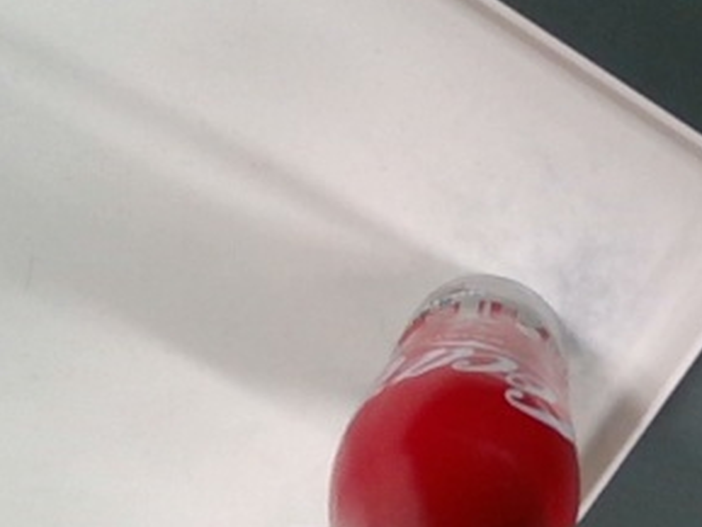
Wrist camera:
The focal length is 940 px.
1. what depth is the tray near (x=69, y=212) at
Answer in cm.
About 31 cm
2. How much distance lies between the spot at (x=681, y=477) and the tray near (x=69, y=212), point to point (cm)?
About 21 cm
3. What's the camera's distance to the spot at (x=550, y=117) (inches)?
About 11 in
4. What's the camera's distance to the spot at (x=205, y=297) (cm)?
About 31 cm
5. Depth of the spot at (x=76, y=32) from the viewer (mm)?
About 301 mm
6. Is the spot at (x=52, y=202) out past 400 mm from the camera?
No
